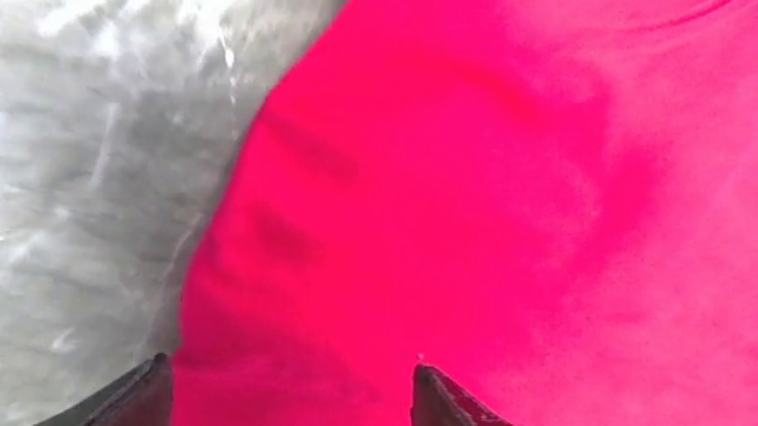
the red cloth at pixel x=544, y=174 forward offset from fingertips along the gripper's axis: 0.06 meters
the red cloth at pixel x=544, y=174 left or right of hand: right
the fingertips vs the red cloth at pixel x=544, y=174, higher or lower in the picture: lower
